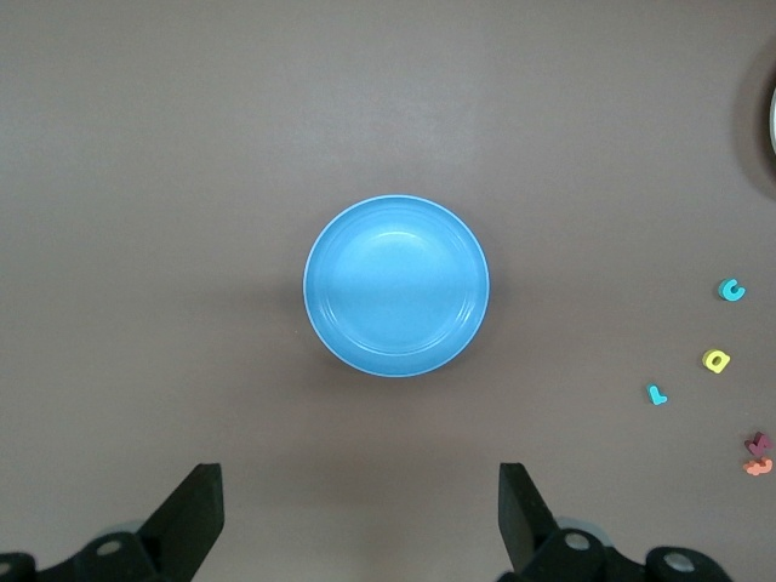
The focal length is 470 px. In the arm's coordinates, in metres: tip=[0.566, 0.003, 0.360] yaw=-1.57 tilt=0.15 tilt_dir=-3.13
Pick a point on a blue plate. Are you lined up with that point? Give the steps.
Blue plate: at (397, 285)
Going straight down, the gripper lands at: (381, 276)
Offset right in the picture ≈ 0.017 m
Offset up in the picture ≈ -0.010 m
Picture right, in the arm's axes = (cos(yaw), sin(yaw)) = (cos(-1.57), sin(-1.57)) = (0.001, -1.000)
Picture up, in the arm's axes = (-sin(yaw), cos(yaw)) = (1.000, 0.001)
Move = offset right × picture right + offset up × picture up = 0.017 × (0.001, -1.000) + (-0.010) × (1.000, 0.001) = (-0.010, -0.017) m
New position = tip + move = (0.566, 0.003) + (-0.010, -0.017) = (0.556, -0.014) m
Length of the move = √((-0.010)² + (-0.017)²) = 0.01972 m
Lined up (within 0.02 m)? 0.01972 < 0.02, so yes
